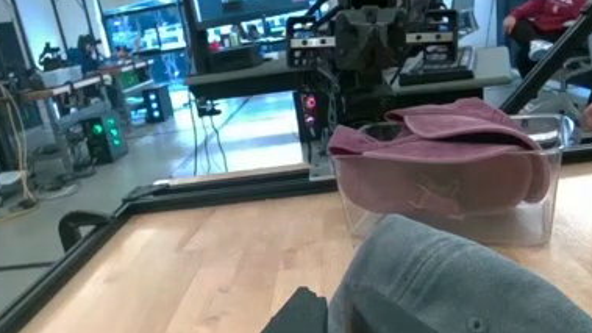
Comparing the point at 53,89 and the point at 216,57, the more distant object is the point at 53,89.
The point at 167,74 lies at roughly 202.1 in from the camera.
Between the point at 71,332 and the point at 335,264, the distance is 10.7 in.
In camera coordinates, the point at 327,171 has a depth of 30.6 in.
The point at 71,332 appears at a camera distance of 18.7 in.
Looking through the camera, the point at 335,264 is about 20.8 in away.
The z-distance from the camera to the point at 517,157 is 18.3 in.
